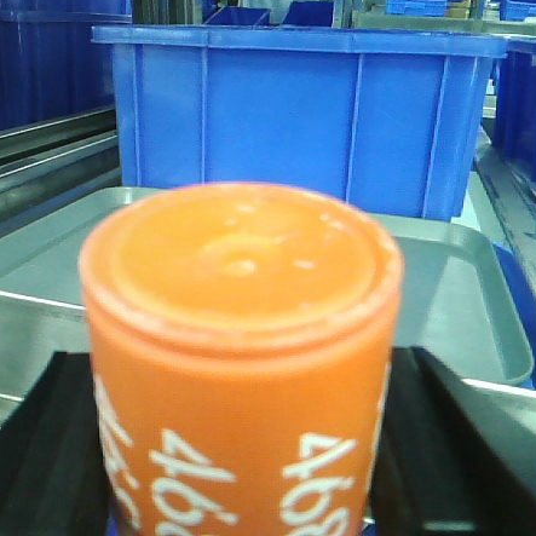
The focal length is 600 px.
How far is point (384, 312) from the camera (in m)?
0.078
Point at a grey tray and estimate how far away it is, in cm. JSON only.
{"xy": [457, 312], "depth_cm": 39.8}
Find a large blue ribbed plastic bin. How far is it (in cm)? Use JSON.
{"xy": [364, 117], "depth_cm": 52.4}
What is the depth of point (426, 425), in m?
0.090
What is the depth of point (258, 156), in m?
0.563
